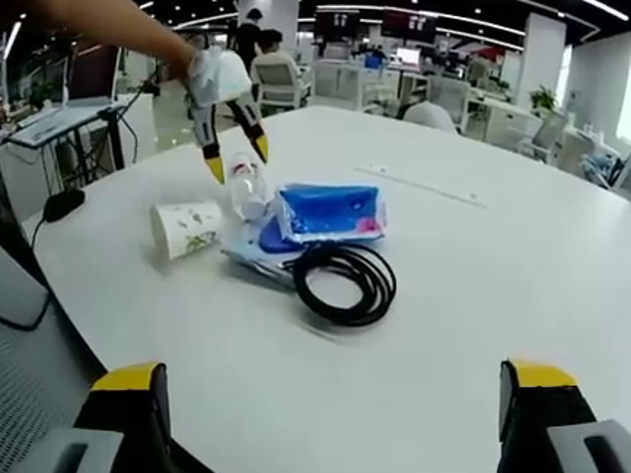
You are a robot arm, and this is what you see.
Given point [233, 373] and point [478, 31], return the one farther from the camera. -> point [478, 31]
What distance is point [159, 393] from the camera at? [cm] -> about 8.4 cm
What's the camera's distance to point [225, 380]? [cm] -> about 23.3 cm
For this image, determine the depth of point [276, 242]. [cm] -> about 38.5 cm
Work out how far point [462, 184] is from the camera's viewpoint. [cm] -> about 61.9 cm
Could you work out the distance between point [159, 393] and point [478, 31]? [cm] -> about 654.6 cm
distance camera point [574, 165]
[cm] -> about 208.6 cm
